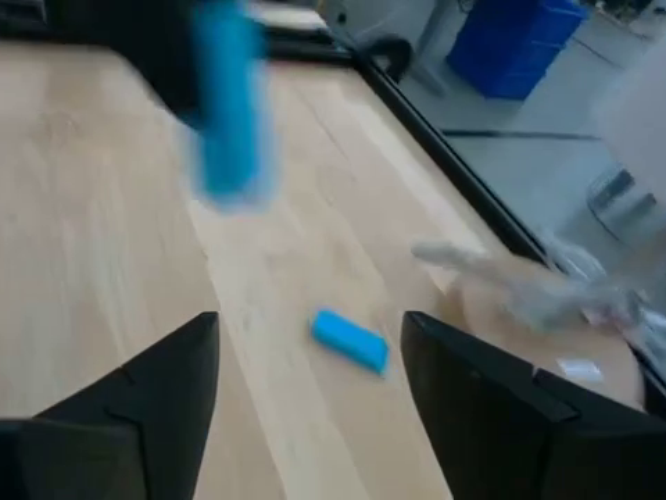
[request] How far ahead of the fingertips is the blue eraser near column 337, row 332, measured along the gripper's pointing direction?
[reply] 0.173 meters.
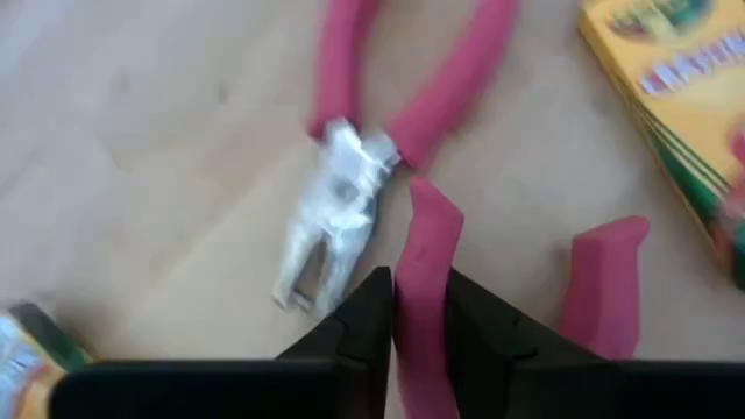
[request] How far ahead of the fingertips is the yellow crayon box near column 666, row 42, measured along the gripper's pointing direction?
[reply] 0.028 meters.
